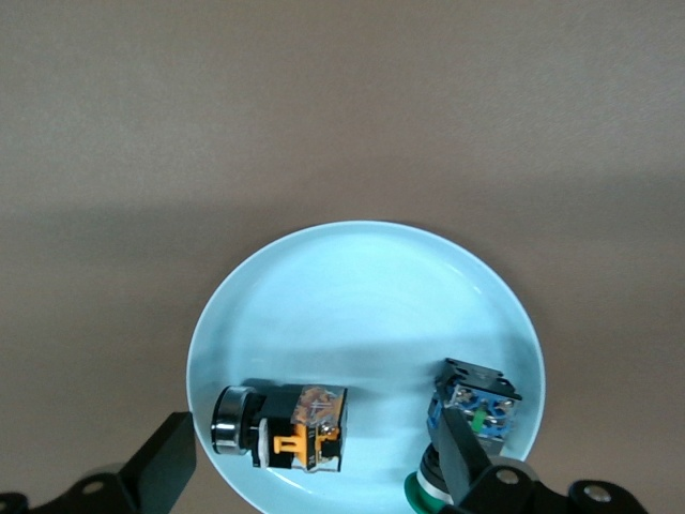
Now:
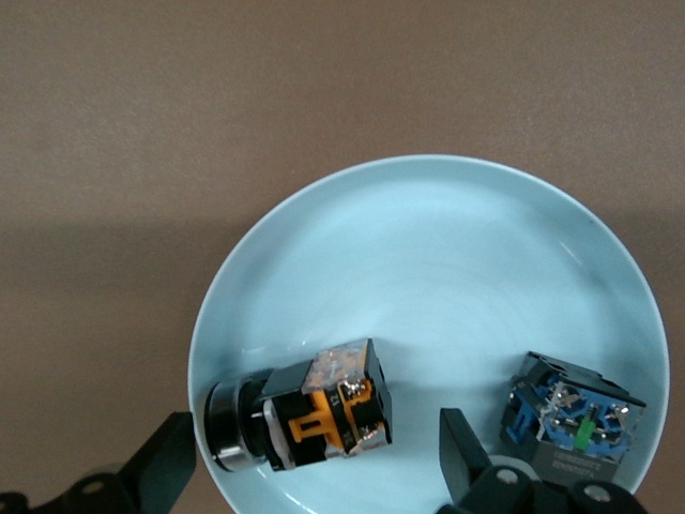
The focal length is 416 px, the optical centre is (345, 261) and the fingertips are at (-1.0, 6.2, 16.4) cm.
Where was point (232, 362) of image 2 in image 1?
[223, 361]
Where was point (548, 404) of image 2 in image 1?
[450, 400]
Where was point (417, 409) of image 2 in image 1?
[365, 404]
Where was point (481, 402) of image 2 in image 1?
[411, 396]
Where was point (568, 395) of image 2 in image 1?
[466, 393]
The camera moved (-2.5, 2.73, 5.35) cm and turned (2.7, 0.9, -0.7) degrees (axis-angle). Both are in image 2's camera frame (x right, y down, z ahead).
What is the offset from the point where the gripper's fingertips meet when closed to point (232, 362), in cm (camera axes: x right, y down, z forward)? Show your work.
Same point in image 1: (223, 361)
Lens distortion: small
With the camera's turn undone = (223, 361) rotated by (-2.7, -0.9, 0.7) degrees = (213, 381)
Shift in x = 213 - 232 = -19 px
Pixels from centre = 213 - 345 = -132 px
Depth = (focal length * move right - pixels from centre * move ahead) / shift = (416 * (-2.5) - (-132) * 5.35) / (-19) = (-1040 - (-706.2)) / (-19) = -333.8 / (-19) = 17.6 cm
Right of the camera = (x - centre x) * depth / focal length = (232 - 345) * 17.6 / 416 = -4.8 cm
Down from the camera = (y - centre y) * depth / focal length = (362 - 261) * 17.6 / 416 = 4.3 cm
Offset = (right, down, depth) - fingertips = (-4.8, 4.3, 17.6) - (-1.0, 6.2, 16.4) = (-3.8, -1.9, 1.2) cm
Between the fingers? no
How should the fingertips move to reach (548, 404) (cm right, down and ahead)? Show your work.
Same point in image 1: (450, 400)
Lens distortion: small
With the camera's turn undone = (450, 400) rotated by (-2.7, -0.9, 0.7) degrees = (443, 423)
Shift in x = 443 - 548 = -105 px
Pixels from centre = 443 - 345 = 98 px
Depth = (focal length * move right - pixels from centre * move ahead) / shift = (416 * (-2.5) - 98 * 5.35) / (-105) = (-1040 - 524.3) / (-105) = -1564.3 / (-105) = 14.9 cm
Right of the camera = (x - centre x) * depth / focal length = (548 - 345) * 14.9 / 416 = 7.3 cm
Down from the camera = (y - centre y) * depth / focal length = (404 - 261) * 14.9 / 416 = 5.1 cm
Offset = (right, down, depth) - fingertips = (7.3, 5.1, 14.9) - (-1.0, 6.2, 16.4) = (8.3, -1.1, -1.5) cm
Between the fingers? no
